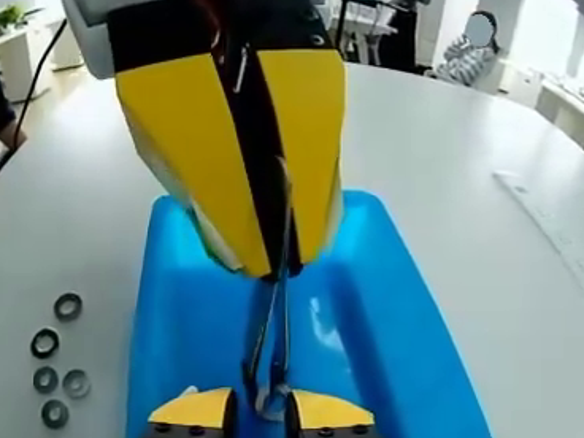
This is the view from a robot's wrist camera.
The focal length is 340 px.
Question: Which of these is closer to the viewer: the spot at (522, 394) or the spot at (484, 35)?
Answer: spot at (522, 394)

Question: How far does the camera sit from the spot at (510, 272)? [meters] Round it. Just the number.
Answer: 0.23

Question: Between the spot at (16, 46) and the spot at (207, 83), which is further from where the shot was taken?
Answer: spot at (16, 46)

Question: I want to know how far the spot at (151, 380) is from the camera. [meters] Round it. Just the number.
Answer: 0.10

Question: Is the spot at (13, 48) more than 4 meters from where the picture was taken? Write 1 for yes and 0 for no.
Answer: 0

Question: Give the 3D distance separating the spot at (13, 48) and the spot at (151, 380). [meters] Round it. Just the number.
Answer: 3.34

